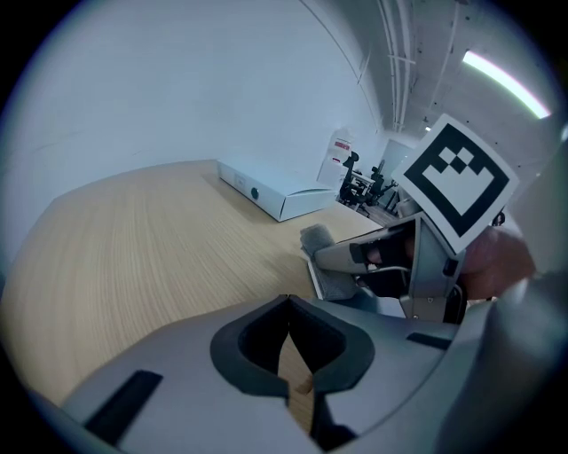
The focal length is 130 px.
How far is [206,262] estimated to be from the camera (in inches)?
6.37

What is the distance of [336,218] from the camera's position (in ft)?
1.23

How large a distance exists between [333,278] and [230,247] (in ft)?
0.50

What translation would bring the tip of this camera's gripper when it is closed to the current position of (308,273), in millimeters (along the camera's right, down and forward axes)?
(26, 15, 81)

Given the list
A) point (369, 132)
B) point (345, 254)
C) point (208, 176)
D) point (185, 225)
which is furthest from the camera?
point (369, 132)

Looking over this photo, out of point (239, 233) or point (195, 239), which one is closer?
point (195, 239)

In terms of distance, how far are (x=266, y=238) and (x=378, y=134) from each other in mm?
4604

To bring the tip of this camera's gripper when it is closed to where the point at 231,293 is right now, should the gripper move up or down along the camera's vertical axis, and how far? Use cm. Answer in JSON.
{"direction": "down", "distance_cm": 2.4}

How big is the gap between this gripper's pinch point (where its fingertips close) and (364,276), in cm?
7.7

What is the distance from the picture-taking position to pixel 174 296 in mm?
113

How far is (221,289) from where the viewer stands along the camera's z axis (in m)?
0.14

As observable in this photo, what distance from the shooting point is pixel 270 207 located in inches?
10.91

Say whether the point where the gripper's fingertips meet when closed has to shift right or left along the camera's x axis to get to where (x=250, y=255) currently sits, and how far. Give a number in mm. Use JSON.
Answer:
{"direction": "left", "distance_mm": 60}

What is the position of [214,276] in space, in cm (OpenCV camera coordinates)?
(-8.9, 6.1, 15.0)

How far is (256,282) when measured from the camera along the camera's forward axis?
16.0 cm

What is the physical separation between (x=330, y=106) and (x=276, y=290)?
179.0 cm

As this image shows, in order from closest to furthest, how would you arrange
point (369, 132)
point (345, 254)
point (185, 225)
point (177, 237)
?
point (345, 254)
point (177, 237)
point (185, 225)
point (369, 132)

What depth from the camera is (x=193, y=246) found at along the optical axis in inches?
6.91

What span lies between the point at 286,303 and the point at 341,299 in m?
0.09

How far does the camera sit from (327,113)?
1.17m

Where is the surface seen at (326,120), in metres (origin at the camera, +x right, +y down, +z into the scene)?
(0.450, -1.195, 1.228)

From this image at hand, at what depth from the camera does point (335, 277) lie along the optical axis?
0.515ft

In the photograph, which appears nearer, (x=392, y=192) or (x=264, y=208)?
(x=264, y=208)

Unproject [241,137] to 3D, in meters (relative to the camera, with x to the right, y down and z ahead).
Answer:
(-0.275, -0.563, 0.732)

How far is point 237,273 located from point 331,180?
1829mm

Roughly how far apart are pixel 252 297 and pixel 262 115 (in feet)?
3.35

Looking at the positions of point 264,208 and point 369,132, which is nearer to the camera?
point 264,208
